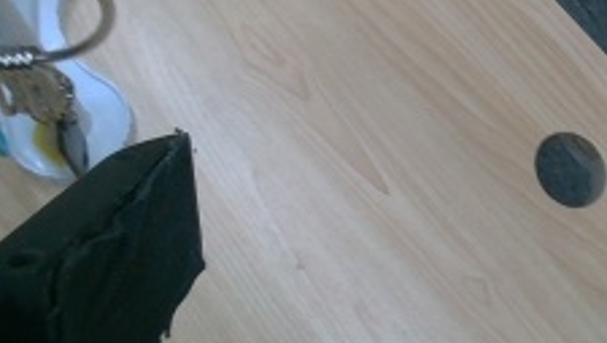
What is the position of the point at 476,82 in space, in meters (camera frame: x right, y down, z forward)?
(0.110, -0.057, 0.360)

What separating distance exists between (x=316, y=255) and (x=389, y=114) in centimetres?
9.3

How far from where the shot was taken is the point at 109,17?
342mm

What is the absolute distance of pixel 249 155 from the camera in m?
0.334

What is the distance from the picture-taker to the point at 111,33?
346 mm

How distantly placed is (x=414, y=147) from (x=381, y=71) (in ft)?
0.169

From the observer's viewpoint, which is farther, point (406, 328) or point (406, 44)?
point (406, 44)

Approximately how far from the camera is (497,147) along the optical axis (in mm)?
349

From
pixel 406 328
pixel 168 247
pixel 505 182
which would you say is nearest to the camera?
pixel 168 247

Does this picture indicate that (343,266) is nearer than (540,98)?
Yes

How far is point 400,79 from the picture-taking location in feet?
1.165

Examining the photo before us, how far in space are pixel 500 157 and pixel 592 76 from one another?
3.79 inches

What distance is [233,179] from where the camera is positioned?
12.96 inches

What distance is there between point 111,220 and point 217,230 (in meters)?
0.250

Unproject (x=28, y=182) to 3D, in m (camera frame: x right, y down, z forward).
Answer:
(-0.134, 0.004, 0.320)

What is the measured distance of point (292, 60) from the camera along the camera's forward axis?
35.2 centimetres

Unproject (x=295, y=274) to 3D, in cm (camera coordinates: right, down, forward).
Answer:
(-0.3, 5.3, 31.8)

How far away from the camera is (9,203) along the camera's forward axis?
31.7cm

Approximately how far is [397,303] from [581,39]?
0.223 meters

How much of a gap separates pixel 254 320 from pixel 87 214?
0.814 ft

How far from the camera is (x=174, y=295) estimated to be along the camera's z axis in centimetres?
8.9

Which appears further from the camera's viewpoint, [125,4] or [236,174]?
[125,4]

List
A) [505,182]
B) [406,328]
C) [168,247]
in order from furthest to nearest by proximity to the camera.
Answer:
[505,182], [406,328], [168,247]
